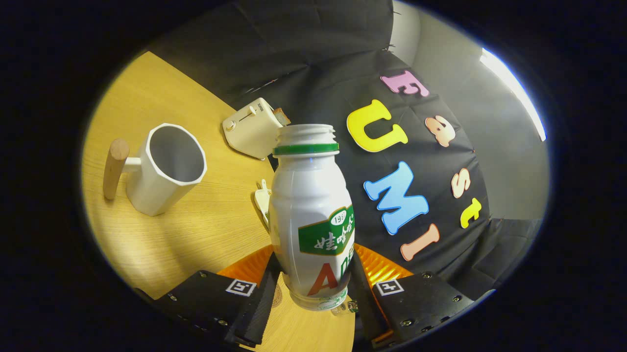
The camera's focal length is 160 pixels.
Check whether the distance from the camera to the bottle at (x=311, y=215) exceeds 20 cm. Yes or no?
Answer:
no
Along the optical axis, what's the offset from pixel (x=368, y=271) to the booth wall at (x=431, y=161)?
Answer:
roughly 70.0 cm
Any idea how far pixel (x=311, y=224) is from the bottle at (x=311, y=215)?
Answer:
roughly 0.6 cm
